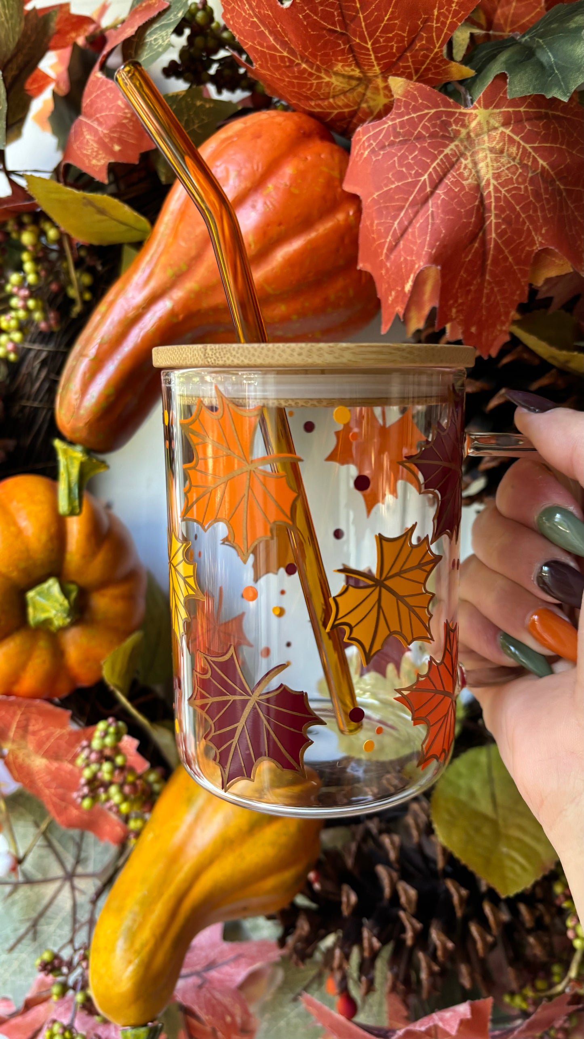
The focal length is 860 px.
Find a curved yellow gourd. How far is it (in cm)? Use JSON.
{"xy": [189, 891], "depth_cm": 32.1}
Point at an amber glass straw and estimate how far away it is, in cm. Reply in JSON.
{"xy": [245, 331], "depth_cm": 24.7}
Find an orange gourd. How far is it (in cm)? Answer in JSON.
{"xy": [190, 285], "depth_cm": 28.7}
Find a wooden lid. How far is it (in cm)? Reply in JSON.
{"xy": [311, 355], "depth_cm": 20.6}
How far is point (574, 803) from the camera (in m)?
0.249
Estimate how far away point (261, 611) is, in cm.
25.7
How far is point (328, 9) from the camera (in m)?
0.245
